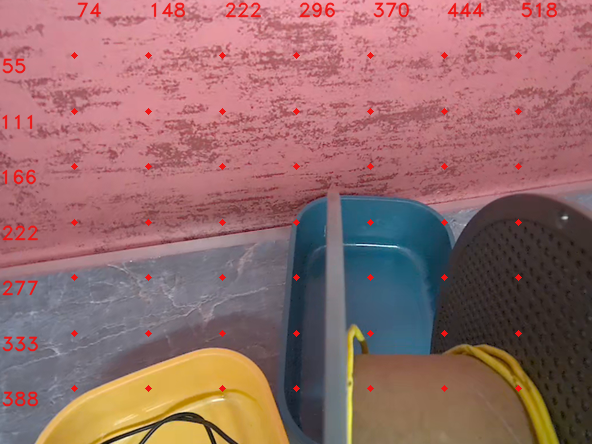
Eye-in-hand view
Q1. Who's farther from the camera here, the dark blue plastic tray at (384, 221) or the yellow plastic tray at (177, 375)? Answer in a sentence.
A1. Between the dark blue plastic tray at (384, 221) and the yellow plastic tray at (177, 375), the one lying at greater depth is the dark blue plastic tray.

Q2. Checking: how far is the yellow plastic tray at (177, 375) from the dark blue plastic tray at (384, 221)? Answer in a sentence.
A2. The estimated distance from the dark blue plastic tray at (384, 221) to the yellow plastic tray at (177, 375) is 25.4 cm.

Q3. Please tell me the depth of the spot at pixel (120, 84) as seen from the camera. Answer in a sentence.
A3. The z-distance from the camera to the spot at pixel (120, 84) is 34.8 cm.

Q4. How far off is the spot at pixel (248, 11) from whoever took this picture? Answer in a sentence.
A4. In this image, the depth of the spot at pixel (248, 11) is roughly 32.2 cm.

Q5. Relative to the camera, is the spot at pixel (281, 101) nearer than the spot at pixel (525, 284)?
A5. no

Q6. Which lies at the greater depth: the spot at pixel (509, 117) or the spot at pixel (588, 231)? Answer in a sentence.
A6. Of the spot at pixel (509, 117) and the spot at pixel (588, 231), the camera is farther from the spot at pixel (509, 117).

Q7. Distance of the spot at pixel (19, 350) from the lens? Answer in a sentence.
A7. The picture puts the spot at pixel (19, 350) at a depth of 38.3 cm.

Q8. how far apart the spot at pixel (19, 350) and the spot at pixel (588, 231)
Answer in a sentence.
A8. The Euclidean distance from the spot at pixel (19, 350) to the spot at pixel (588, 231) measures 45.9 cm.

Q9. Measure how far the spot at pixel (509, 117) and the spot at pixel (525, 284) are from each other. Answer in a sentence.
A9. The 3D distance between the spot at pixel (509, 117) and the spot at pixel (525, 284) comes to 39.5 cm.

